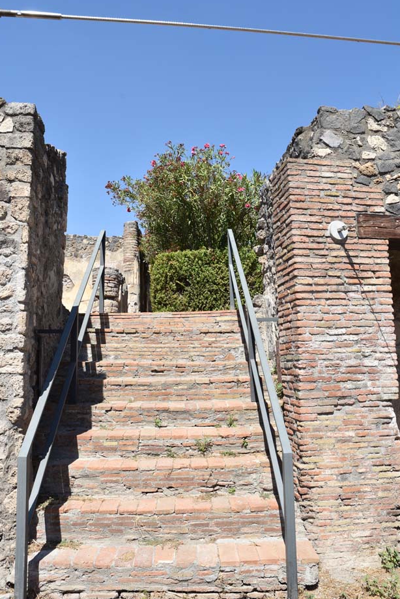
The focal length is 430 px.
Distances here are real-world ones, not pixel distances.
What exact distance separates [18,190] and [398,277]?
4.59 metres

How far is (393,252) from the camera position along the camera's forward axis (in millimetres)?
5208

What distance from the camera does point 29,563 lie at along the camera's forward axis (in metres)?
3.01

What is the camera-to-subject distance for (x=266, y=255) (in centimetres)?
517

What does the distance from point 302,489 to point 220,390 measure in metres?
1.23

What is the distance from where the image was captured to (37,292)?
3866 mm

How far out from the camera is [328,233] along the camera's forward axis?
4040 mm

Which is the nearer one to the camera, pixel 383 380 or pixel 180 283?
pixel 383 380

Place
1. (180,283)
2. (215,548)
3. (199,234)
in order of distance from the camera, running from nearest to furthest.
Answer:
(215,548)
(180,283)
(199,234)

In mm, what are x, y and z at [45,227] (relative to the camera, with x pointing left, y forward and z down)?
(1479, 4137, -689)

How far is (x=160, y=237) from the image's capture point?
12.6 metres

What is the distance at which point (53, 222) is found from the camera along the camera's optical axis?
4.42 m

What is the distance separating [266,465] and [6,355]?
2316mm

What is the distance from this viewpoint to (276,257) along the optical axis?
442 cm

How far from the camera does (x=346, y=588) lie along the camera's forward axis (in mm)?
3245

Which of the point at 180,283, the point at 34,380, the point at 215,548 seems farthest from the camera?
the point at 180,283

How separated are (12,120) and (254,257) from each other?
23.2 feet

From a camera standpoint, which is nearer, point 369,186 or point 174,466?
point 174,466

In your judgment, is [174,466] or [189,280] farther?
[189,280]

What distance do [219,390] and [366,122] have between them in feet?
10.1

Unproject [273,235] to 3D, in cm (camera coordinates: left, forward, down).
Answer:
(-78, 459, -68)

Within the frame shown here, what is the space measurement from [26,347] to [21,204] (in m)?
1.18

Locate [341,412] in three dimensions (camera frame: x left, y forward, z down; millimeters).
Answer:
(-1244, 3815, 994)
